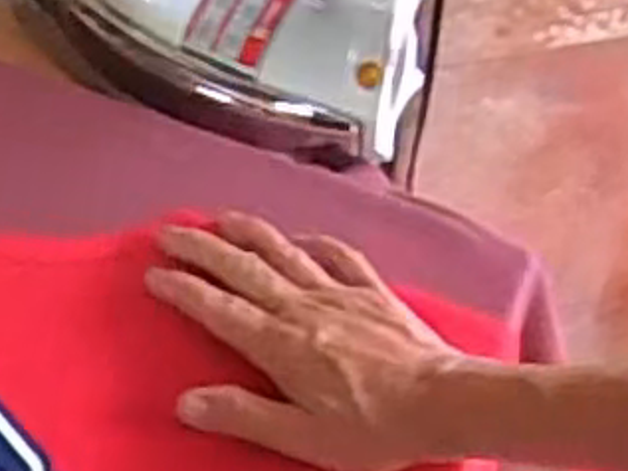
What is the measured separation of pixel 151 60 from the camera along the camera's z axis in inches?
28.96

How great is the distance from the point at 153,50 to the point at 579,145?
1.241 feet

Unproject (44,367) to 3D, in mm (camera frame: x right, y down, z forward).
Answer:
(-125, 61, 596)

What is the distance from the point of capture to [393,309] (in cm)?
62.3

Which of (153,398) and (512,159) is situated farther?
(512,159)

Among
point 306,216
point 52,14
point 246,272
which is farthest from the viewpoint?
point 52,14

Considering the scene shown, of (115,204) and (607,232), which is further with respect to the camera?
(607,232)

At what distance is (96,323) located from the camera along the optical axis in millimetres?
613

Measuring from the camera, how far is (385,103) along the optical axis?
2.368 feet

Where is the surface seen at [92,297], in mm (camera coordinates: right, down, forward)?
(-107, 30, 621)

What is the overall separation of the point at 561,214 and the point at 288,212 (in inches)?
14.92

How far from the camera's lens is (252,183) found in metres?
0.717

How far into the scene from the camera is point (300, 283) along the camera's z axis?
2.070ft

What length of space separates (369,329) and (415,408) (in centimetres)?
4.8

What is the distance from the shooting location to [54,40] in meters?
0.754

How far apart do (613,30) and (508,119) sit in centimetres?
9.4

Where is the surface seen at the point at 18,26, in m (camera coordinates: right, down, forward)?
(-0.175, -0.124, 0.756)

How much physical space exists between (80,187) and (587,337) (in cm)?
56.8

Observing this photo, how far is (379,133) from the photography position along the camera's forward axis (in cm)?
72.8

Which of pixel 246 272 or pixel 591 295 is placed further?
pixel 591 295

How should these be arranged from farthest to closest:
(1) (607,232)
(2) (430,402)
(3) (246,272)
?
(1) (607,232), (3) (246,272), (2) (430,402)

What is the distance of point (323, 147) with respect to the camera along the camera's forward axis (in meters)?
0.736

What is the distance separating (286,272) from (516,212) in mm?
424
